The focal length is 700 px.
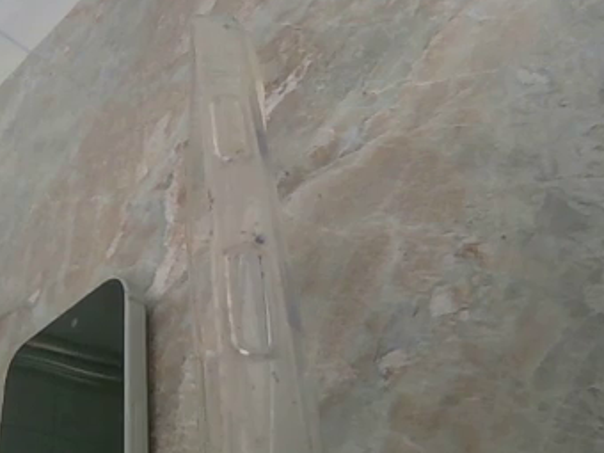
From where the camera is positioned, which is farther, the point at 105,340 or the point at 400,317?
the point at 105,340

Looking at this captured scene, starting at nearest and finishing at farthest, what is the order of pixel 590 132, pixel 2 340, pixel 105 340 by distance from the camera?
pixel 590 132
pixel 105 340
pixel 2 340

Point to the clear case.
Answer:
(253, 354)

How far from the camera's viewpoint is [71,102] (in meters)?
0.345

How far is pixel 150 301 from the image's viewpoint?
8.62 inches

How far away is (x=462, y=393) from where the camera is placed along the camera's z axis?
0.433ft

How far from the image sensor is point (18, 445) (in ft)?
0.706

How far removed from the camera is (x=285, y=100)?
0.714ft

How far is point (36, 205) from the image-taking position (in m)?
0.319

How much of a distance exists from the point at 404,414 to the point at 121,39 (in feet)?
0.844

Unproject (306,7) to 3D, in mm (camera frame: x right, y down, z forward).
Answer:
(1, -71, 233)

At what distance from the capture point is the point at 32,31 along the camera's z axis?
1.454 ft

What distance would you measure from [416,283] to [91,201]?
6.75 inches

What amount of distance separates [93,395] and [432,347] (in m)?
0.108

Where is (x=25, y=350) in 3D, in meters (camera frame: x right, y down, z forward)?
(-0.097, 0.043, 0.237)

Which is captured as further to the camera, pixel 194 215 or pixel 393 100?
pixel 194 215

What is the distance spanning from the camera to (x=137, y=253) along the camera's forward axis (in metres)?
0.237

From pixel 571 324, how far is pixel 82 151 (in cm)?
24.1
